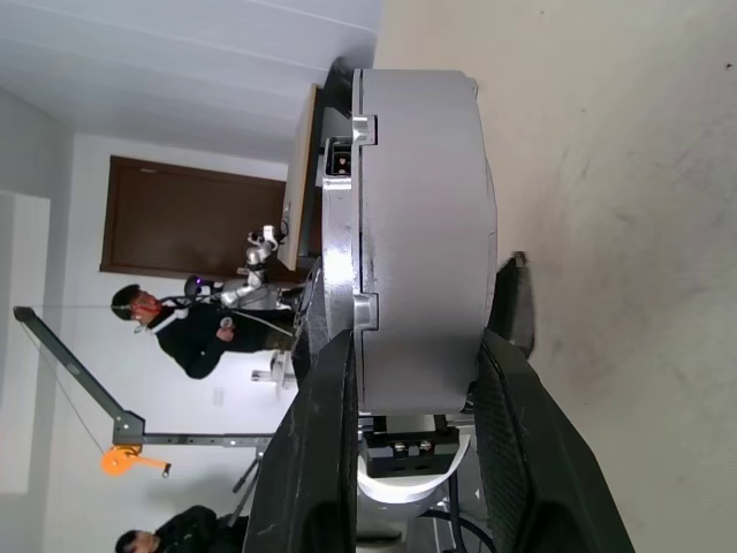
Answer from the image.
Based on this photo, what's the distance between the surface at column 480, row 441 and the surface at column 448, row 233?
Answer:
3.9 centimetres
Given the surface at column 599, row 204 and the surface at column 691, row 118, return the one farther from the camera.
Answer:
the surface at column 599, row 204
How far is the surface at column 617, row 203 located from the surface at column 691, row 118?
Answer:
4.4 centimetres
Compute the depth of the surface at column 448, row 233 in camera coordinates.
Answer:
8.2 centimetres
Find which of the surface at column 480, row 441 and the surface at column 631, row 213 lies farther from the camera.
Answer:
the surface at column 631, row 213
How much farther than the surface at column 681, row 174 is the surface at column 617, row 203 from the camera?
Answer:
2.9 centimetres
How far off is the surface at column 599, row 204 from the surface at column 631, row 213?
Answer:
2.1 centimetres
